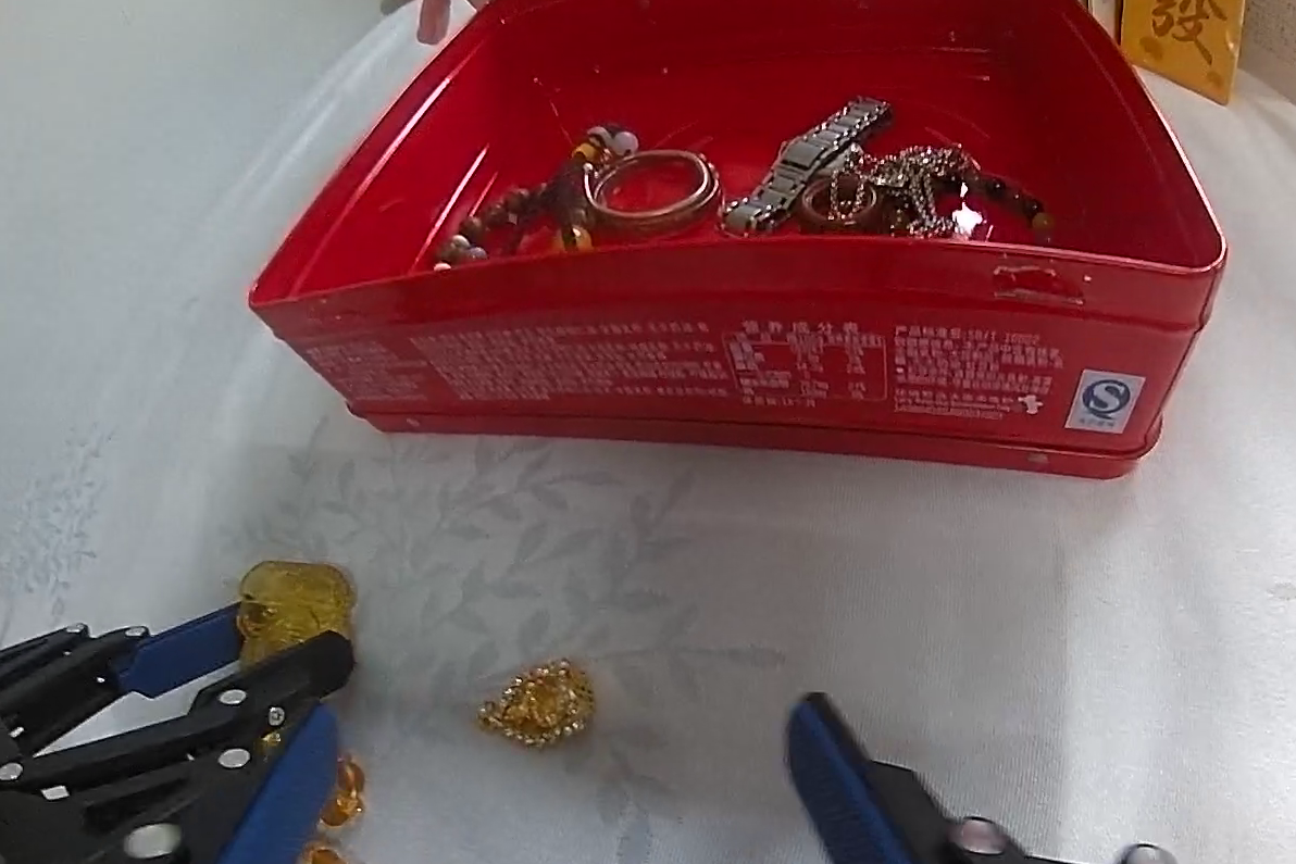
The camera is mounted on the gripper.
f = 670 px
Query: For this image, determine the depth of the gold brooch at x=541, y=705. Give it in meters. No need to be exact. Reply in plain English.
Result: In camera coordinates, the gold brooch at x=541, y=705 has a depth of 0.15 m.
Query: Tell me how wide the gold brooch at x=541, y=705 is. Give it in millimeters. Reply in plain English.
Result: A gripper closing on the gold brooch at x=541, y=705 needs an opening of about 19 mm.
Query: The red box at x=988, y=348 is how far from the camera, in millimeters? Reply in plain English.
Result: The red box at x=988, y=348 appears at a camera distance of 104 mm.
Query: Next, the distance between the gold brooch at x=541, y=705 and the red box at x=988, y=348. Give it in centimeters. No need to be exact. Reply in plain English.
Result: The red box at x=988, y=348 lies at a distance from the gold brooch at x=541, y=705 of about 12 cm.
